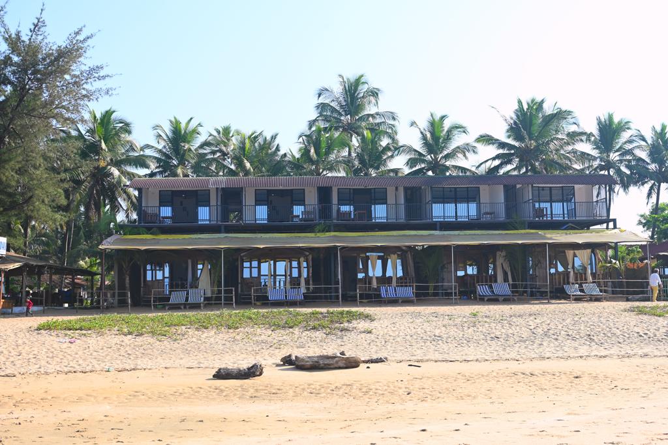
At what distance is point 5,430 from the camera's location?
997 centimetres

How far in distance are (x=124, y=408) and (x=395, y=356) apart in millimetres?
6422

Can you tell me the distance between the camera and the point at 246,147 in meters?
40.0

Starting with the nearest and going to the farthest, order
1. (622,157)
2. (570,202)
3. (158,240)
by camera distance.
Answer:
1. (158,240)
2. (570,202)
3. (622,157)

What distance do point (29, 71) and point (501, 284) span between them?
19053mm

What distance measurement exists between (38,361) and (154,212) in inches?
612

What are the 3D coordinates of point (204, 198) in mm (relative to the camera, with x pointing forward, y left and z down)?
(31156, 5528, -1030)

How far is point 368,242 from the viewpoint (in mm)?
25656

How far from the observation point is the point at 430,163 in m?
38.6

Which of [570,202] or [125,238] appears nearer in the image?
[125,238]

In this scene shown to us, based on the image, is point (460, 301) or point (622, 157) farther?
point (622, 157)

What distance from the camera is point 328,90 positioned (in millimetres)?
42688

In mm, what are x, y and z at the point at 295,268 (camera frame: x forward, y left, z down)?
(27984, 1463, 1751)

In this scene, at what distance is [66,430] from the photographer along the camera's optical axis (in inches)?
393

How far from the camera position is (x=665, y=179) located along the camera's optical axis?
43.9 metres

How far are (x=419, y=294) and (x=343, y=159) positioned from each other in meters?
12.6

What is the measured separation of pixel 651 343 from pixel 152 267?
1827 cm

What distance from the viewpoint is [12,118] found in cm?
2706

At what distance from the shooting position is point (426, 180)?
3102 centimetres

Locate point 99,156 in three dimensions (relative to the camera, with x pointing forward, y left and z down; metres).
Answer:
(36.00, 11.57, -3.28)

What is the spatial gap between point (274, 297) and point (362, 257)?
4.32m

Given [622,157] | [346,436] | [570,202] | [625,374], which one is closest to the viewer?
[346,436]

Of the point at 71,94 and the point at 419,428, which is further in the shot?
the point at 71,94
